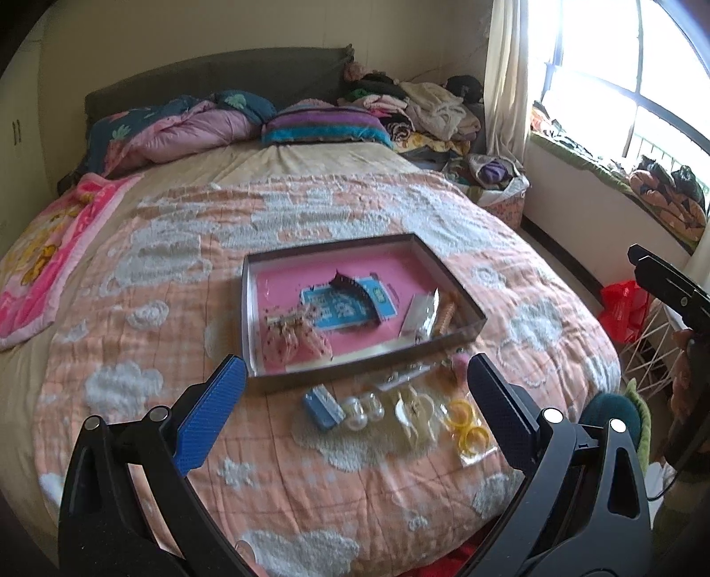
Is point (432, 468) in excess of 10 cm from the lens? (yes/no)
Yes

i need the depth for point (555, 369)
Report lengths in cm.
Roughly 32.4 cm

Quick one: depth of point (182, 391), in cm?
Roughly 25.9 cm

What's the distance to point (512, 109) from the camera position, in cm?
Roughly 134.7 cm

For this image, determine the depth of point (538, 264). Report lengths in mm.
Roughly 512 mm

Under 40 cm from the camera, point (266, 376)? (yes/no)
Yes

